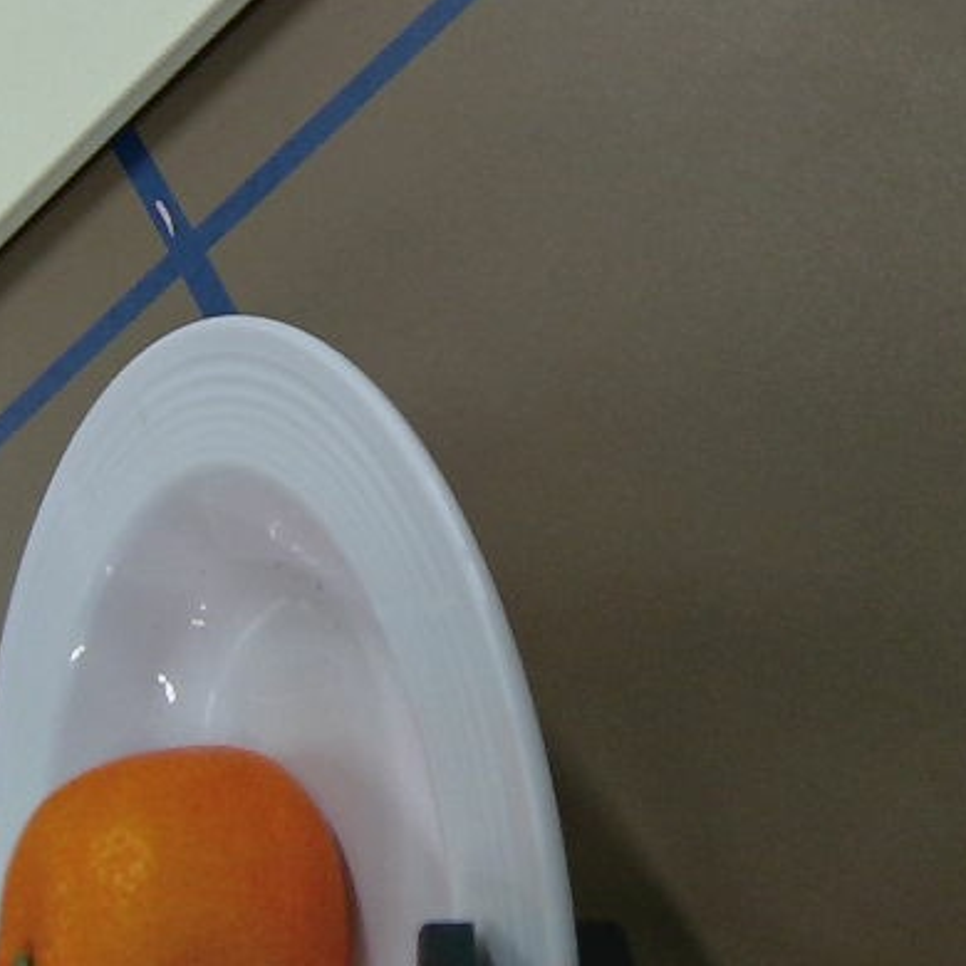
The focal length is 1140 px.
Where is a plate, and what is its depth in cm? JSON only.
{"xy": [256, 570], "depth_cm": 23.0}
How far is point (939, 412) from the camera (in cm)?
22.4
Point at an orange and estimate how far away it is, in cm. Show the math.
Location: (189, 855)
Edges: (13, 857), (340, 857)
Size in the image = 340 - 13 = 327 px
Actual size ≈ 6.0 cm
Depth = focal length · actual size / size in the image = 1140 · 6.0 / 327 = 20.9 cm
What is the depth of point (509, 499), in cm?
26.4
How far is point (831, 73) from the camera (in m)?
0.255
